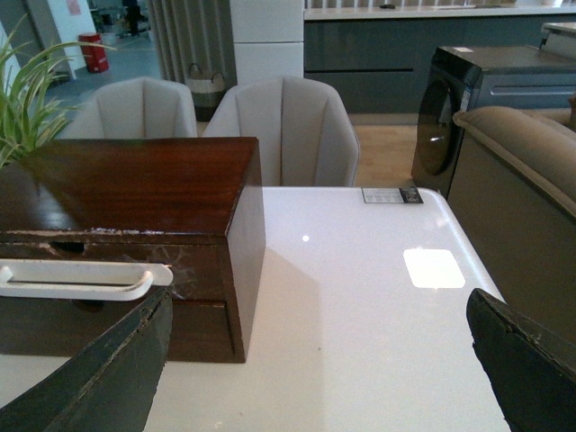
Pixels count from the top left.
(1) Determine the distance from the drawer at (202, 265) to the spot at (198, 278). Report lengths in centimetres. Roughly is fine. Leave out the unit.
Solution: 2
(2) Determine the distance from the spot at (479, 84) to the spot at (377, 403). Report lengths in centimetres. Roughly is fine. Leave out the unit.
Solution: 156
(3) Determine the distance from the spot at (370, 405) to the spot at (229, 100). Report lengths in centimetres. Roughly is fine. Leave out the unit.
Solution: 97
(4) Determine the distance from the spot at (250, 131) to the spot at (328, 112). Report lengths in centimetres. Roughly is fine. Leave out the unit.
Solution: 26
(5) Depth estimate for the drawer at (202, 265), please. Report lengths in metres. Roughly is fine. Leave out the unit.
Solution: 0.37
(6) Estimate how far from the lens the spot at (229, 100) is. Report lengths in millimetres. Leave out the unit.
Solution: 1128
